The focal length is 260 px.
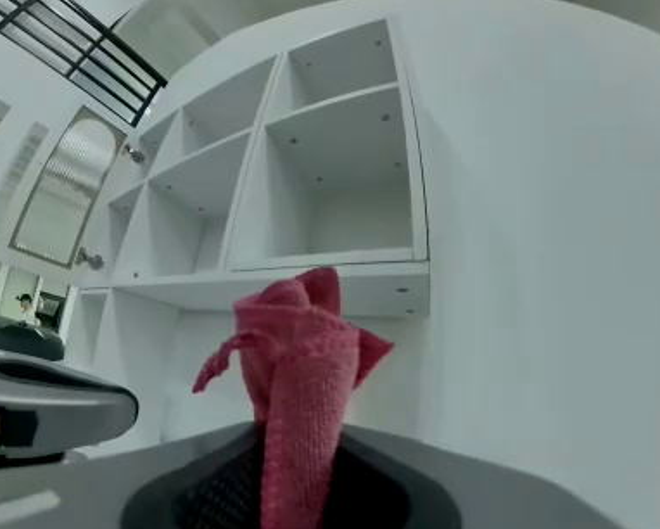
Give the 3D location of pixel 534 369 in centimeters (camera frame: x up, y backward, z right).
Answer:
(-16.3, -36.2, 34.6)

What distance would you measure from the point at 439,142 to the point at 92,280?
3.476ft

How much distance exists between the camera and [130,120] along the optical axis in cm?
191.3

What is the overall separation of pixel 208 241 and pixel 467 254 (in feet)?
2.255

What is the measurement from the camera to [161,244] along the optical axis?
63.6 centimetres

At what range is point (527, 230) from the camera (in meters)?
0.448

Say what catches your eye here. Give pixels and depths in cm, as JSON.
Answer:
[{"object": "white shelves", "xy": [311, 170], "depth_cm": 56.6}, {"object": "cloth", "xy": [298, 376], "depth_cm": 8.1}]

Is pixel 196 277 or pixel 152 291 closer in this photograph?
pixel 196 277

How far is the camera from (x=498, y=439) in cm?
33.9

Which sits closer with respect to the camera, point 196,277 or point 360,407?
point 196,277

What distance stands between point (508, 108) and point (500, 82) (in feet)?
0.381

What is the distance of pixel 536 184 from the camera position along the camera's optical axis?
1.545 feet

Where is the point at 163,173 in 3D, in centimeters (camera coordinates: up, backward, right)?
(24.3, -58.2, -41.9)

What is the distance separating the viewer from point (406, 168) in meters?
0.532

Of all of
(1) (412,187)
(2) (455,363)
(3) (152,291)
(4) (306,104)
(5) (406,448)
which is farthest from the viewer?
(4) (306,104)

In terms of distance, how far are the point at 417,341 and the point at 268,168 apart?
0.413 metres

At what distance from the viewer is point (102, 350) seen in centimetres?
45.2

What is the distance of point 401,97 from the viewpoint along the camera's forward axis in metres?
0.358
